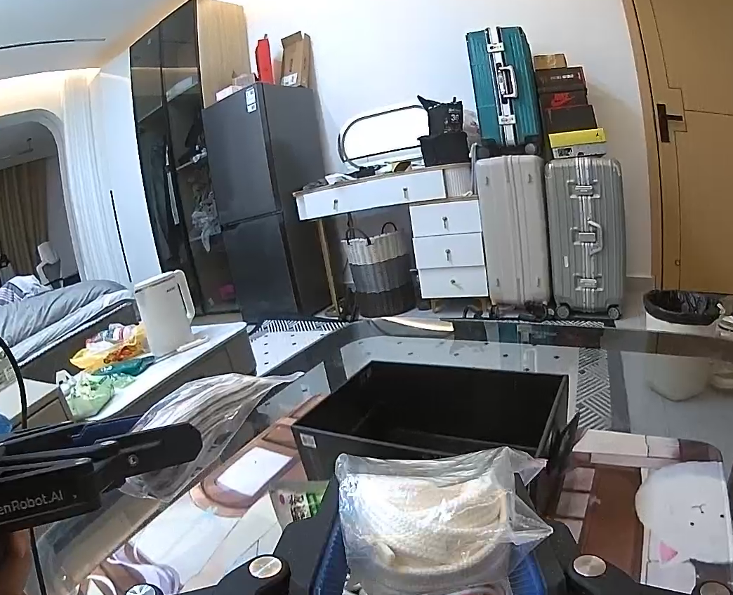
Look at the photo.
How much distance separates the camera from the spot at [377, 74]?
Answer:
Estimated at 2.37 meters.
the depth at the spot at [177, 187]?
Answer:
Estimated at 2.82 meters.
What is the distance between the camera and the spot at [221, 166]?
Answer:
Looks like 2.50 meters.
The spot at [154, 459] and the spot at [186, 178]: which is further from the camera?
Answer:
The spot at [186, 178] is farther.
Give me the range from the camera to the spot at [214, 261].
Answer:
I'd say 2.87 meters.
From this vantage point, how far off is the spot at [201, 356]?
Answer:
About 1.12 meters from the camera.
